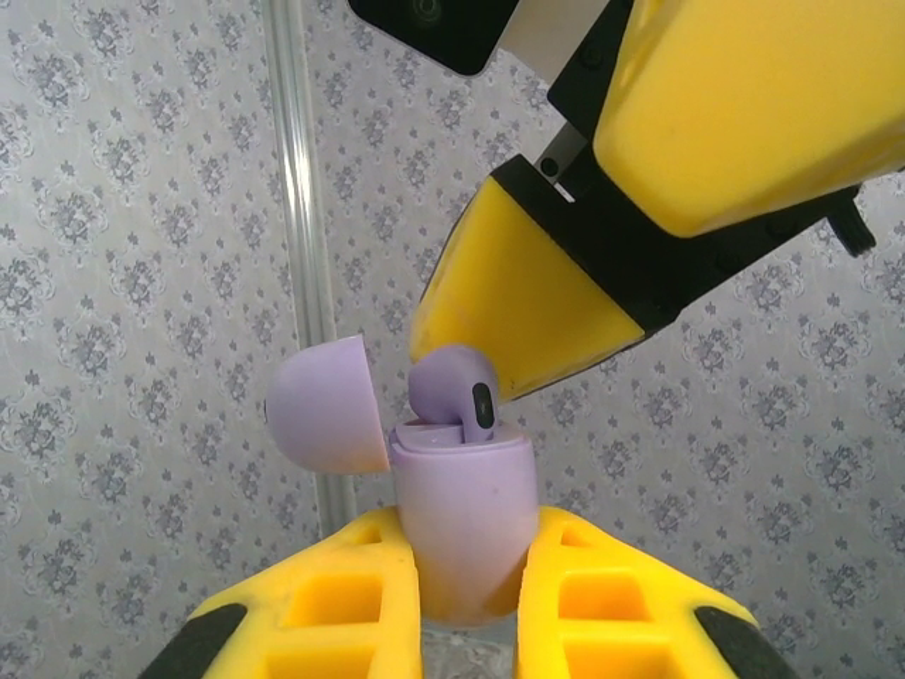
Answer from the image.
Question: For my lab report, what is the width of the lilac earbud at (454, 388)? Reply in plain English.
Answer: I'd estimate 0.014m.

